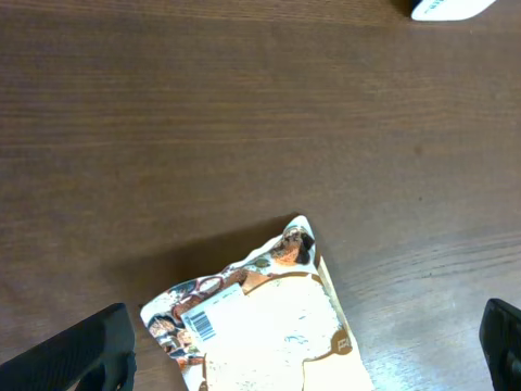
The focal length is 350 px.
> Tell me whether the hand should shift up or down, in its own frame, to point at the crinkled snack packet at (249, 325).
Down
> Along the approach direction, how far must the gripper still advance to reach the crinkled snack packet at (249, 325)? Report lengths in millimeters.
142 mm
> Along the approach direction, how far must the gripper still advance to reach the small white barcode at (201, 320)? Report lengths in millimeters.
130 mm
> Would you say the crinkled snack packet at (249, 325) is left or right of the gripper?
Left
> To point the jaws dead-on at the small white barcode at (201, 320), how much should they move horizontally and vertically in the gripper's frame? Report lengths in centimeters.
Left by 8.4 cm, down by 13.4 cm
